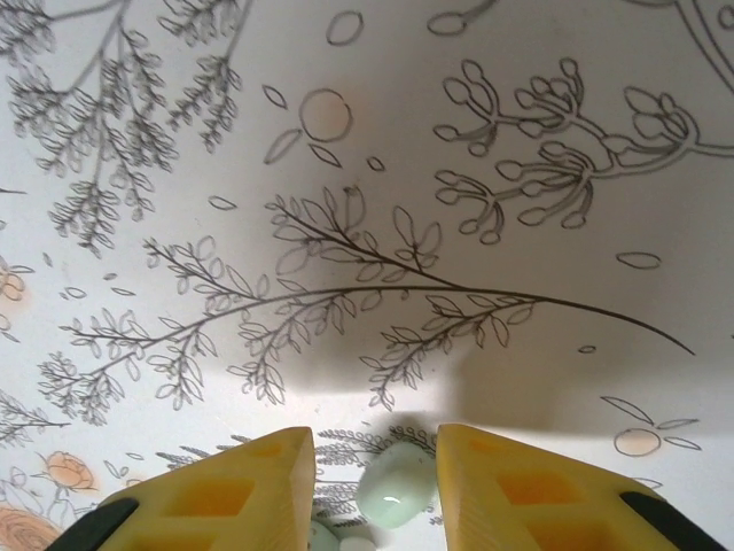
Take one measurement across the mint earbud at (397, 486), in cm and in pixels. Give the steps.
True size ≈ 1.6 cm
Edges: (374, 458), (419, 512)
Apparent size = √((419 - 374)² + (512 - 458)²) = 70 px
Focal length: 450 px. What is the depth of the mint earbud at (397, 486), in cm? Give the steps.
Depth = focal length · true size / apparent size = 450 · 1.6 / 70 = 10.3 cm
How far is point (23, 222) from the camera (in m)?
0.10
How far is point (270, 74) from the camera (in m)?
0.07
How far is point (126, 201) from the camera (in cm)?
9.3
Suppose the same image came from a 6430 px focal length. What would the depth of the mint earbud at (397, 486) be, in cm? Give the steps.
Depth = focal length · true size / apparent size = 6430 · 1.6 / 70 = 147.0 cm
